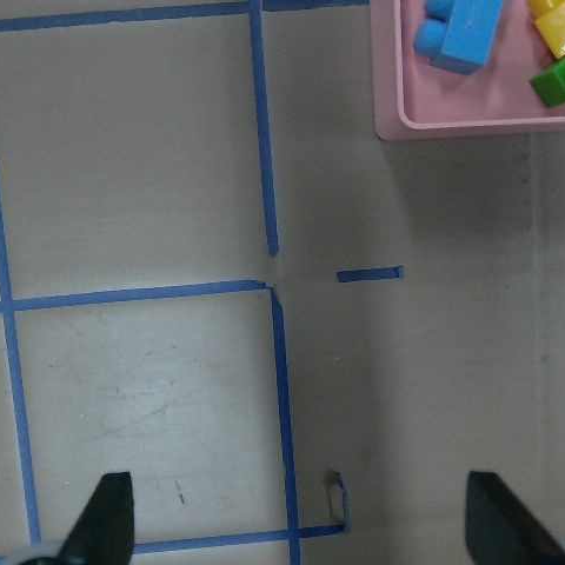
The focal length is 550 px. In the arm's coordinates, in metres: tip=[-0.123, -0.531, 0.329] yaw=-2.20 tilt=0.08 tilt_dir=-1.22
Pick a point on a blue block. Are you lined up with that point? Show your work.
Blue block: pixel (458, 30)
Where the gripper would land: (262, 329)
Offset right in the image ~ 0.164 m
Offset up in the image ~ 0.245 m
Image right, in the arm's axes = (cos(yaw), sin(yaw)) = (cos(-2.20), sin(-2.20)) = (-0.589, -0.808)
Image up, in the arm's axes = (-sin(yaw), cos(yaw)) = (0.808, -0.589)
Move = offset right * image right + offset up * image up = 0.164 * (-0.589, -0.808) + 0.245 * (0.808, -0.589) = (0.101, -0.277) m
Goal = tip + move = (-0.123, -0.531) + (0.101, -0.277) = (-0.022, -0.808) m
Distance to move = sqrt(0.101**2 + (-0.277)**2) = 0.295 m
Lined up (within 0.02 m)? 0.295 >= 0.02, so no
